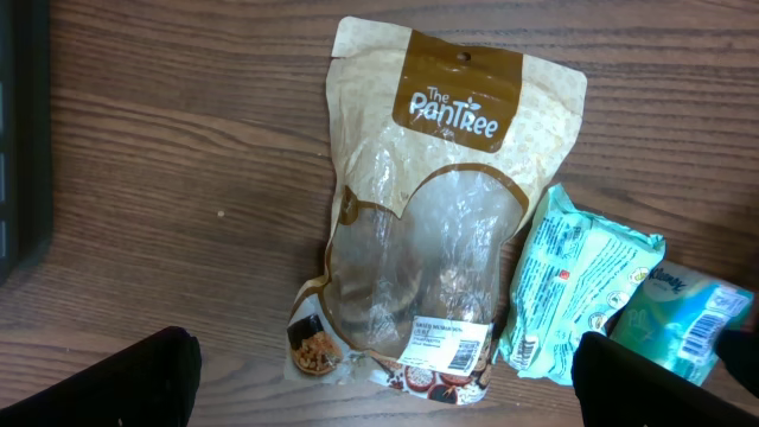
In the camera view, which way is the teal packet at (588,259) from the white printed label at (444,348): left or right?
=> Right
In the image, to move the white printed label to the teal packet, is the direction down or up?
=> Up
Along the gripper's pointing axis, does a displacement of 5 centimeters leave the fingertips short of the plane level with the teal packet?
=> Yes
